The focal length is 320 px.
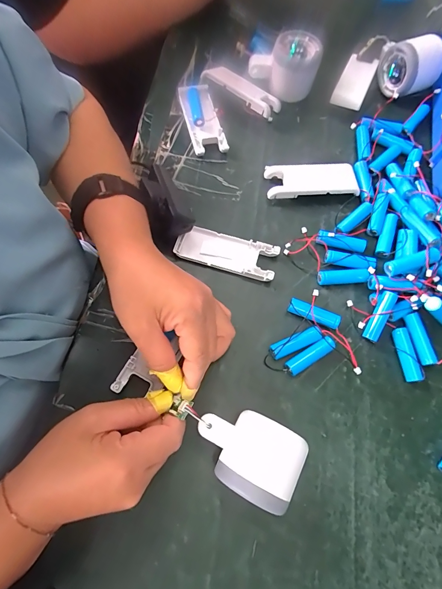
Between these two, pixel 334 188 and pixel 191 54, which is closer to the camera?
pixel 334 188

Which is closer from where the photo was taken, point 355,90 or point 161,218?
point 161,218

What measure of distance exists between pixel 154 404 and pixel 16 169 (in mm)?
205

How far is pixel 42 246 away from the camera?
0.814ft

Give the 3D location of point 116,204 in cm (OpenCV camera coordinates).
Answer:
(-8.9, -7.7, 27.0)

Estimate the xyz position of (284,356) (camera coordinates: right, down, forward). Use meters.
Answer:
(0.060, 0.059, 0.299)

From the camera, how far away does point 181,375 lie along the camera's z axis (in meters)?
0.252

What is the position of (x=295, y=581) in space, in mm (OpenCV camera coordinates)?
(58, 223, 245)

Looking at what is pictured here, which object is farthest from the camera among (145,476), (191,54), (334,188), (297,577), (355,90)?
(191,54)

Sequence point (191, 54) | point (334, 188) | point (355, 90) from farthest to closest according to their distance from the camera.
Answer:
point (191, 54)
point (355, 90)
point (334, 188)

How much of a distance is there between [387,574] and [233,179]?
0.395 meters

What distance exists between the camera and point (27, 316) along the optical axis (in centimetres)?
24.4

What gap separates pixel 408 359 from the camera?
0.296m

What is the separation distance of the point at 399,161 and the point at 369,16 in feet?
1.117

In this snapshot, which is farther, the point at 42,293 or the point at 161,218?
the point at 161,218

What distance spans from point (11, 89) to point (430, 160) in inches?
16.76

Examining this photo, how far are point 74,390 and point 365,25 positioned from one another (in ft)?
2.327

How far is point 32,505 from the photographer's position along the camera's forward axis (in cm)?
20.6

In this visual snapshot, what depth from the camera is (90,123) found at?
0.995 feet

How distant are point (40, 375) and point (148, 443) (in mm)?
116

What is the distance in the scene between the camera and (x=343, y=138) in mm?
399

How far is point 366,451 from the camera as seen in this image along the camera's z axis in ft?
0.918

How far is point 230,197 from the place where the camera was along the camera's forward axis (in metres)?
0.363
